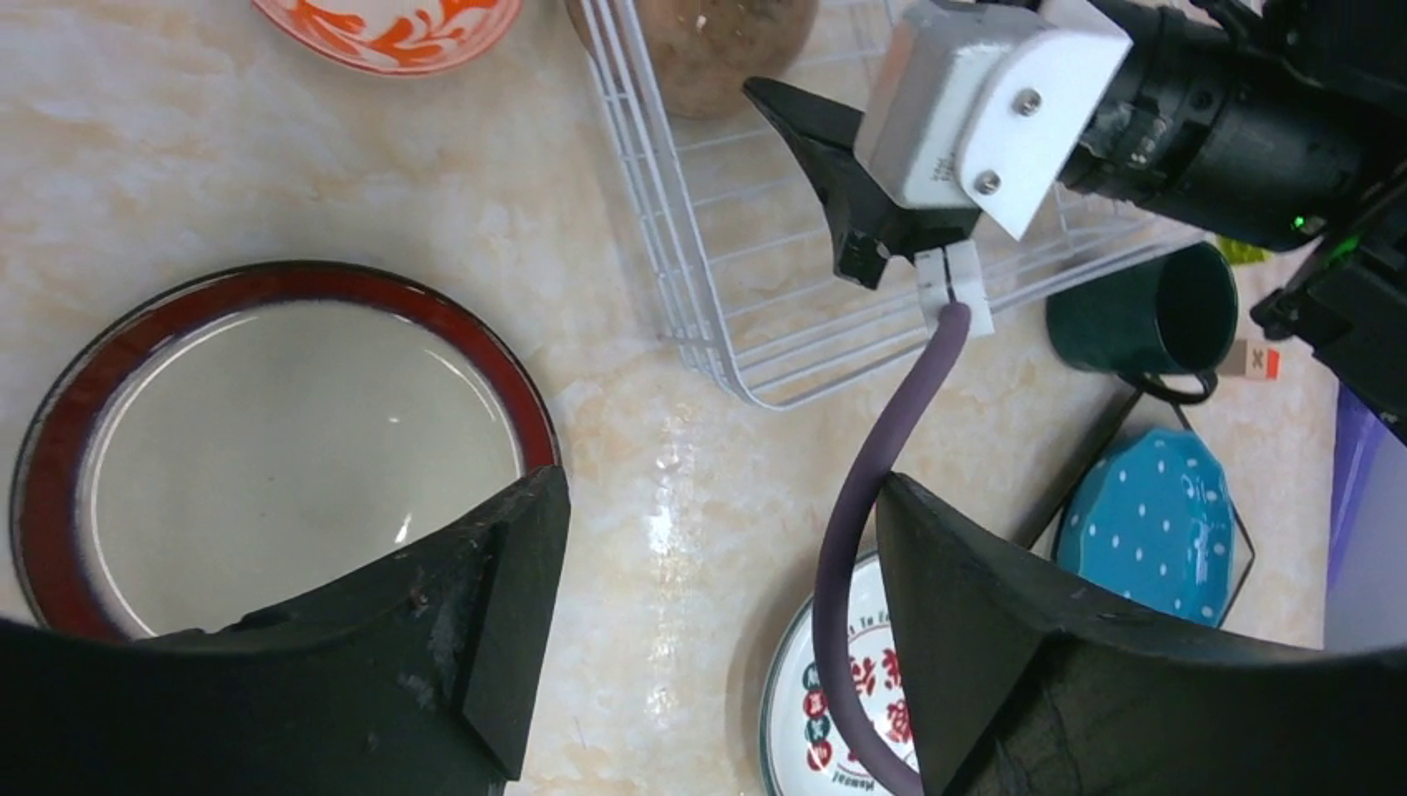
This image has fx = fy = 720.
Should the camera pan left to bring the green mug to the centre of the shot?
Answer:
no
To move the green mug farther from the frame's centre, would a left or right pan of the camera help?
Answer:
left
